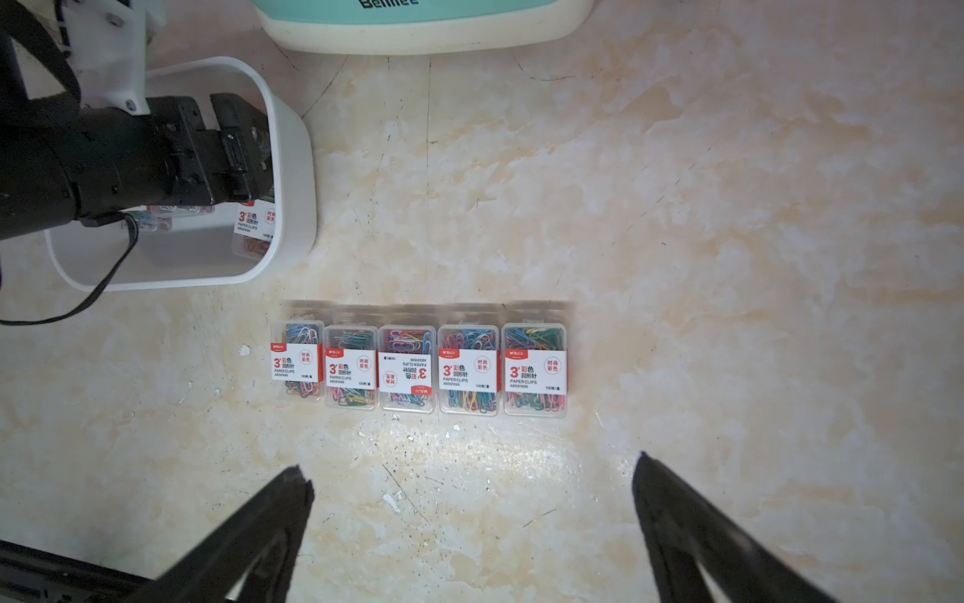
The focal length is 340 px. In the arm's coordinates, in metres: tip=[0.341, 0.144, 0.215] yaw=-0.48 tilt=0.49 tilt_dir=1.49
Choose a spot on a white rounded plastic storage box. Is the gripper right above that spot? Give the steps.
White rounded plastic storage box: at (186, 256)
Going straight down, the gripper lands at: (517, 356)
Error right in the picture ≈ -0.344 m
Error up in the picture ≈ 0.078 m
Picture right, in the arm's axes = (cos(yaw), sin(yaw)) = (cos(-0.48), sin(-0.48)) = (0.887, -0.462)
Picture up, in the arm's axes = (-sin(yaw), cos(yaw)) = (0.462, 0.887)
Move = error right * picture right + error up * picture up = -0.344 * (0.887, -0.462) + 0.078 * (0.462, 0.887) = (-0.269, 0.228) m
Goal = tip + move = (0.341, 0.144) + (-0.269, 0.228) = (0.072, 0.372) m
Length of the move = sqrt((-0.269)^2 + 0.228^2) = 0.353 m
Lined up (within 0.02 m)? 0.353 >= 0.02, so no
